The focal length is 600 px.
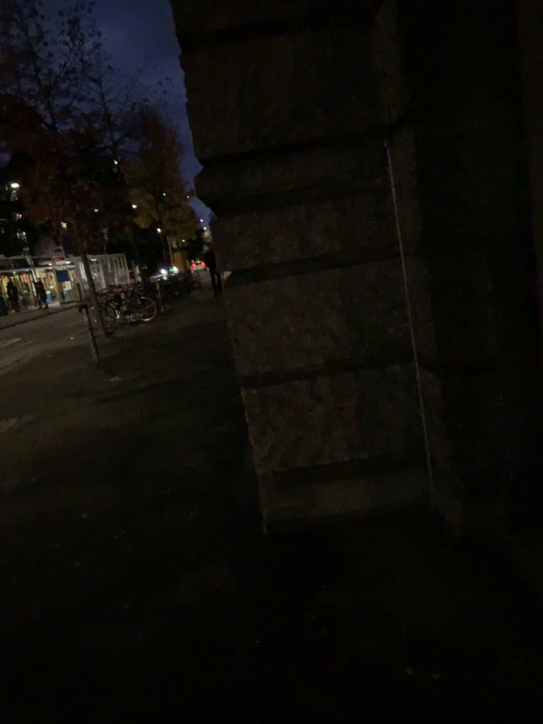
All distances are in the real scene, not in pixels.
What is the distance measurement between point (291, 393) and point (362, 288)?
0.60 metres

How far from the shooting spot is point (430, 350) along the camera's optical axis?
258cm

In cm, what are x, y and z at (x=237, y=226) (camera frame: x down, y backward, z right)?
(-58, -276, -15)

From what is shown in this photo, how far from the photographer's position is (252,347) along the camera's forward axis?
2854 mm

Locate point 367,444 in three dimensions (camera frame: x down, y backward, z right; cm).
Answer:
(44, -298, 48)

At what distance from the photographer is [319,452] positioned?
2979 mm

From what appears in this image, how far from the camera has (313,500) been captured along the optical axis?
3.03m

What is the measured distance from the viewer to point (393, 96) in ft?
8.68

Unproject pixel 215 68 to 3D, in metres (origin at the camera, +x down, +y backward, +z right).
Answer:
(-1.25, -2.65, -0.24)

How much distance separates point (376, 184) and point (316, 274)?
1.59ft

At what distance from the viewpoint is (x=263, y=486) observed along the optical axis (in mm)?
3029

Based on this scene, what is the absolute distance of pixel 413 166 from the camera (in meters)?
2.34

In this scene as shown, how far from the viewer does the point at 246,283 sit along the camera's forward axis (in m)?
2.80

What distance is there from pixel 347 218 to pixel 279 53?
766 millimetres

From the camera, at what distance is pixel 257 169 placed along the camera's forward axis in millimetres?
2709
